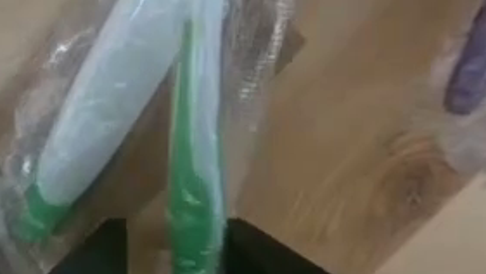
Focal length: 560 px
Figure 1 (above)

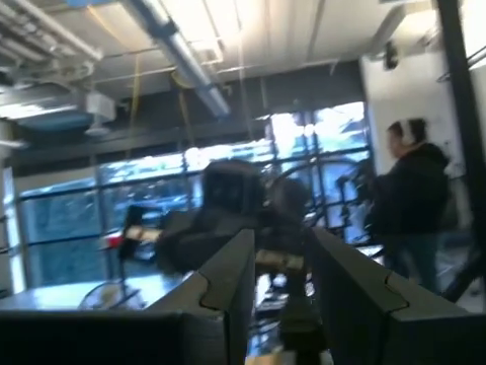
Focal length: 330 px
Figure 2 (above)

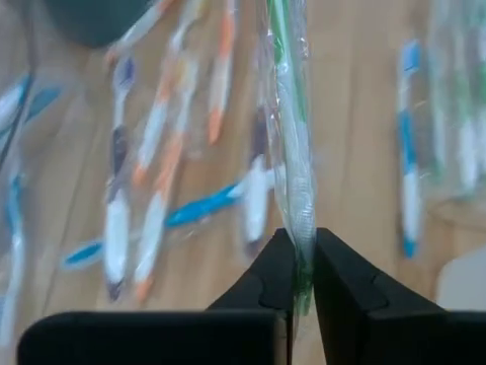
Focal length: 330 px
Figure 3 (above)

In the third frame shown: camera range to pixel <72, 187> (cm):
24
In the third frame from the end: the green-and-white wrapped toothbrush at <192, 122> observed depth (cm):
10
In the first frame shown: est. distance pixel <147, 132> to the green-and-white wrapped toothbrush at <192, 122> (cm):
1
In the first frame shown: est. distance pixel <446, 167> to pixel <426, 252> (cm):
2
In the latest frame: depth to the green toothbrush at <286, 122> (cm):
11
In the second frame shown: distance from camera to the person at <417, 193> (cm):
203
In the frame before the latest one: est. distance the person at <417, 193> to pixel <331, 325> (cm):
223
